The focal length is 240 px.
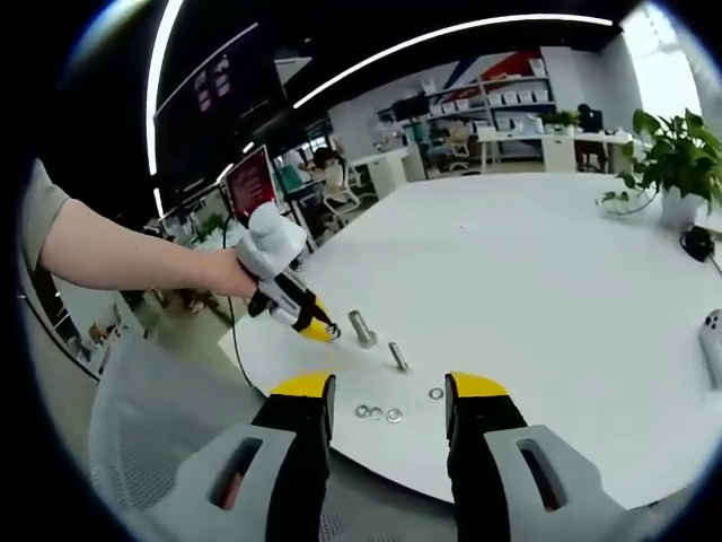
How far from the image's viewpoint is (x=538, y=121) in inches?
82.60

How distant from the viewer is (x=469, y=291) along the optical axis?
415 millimetres

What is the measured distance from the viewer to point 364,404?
290mm

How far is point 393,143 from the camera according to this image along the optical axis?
498.0 cm

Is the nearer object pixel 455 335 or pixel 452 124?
pixel 455 335

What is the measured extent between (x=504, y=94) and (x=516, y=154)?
4.367 ft

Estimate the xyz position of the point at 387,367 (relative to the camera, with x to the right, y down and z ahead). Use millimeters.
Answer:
(10, 144, 336)

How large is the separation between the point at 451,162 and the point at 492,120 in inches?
54.32

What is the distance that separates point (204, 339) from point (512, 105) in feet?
20.90

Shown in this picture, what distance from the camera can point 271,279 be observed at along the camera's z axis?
0.27 m

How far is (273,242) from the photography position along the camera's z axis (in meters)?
0.25

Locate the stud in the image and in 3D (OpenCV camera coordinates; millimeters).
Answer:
(362, 329), at (-28, 90, 362)

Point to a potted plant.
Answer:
(677, 169)

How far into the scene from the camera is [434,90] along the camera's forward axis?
4191 millimetres

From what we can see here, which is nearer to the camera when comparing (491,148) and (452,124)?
(491,148)

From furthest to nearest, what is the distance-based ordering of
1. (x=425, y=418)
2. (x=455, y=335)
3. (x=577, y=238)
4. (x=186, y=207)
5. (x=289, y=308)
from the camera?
(x=186, y=207) → (x=577, y=238) → (x=455, y=335) → (x=289, y=308) → (x=425, y=418)

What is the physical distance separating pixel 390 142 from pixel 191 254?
18.508 feet

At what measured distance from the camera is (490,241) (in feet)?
1.74

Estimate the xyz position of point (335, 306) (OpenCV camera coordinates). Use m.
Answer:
(-0.099, 0.078, 0.513)
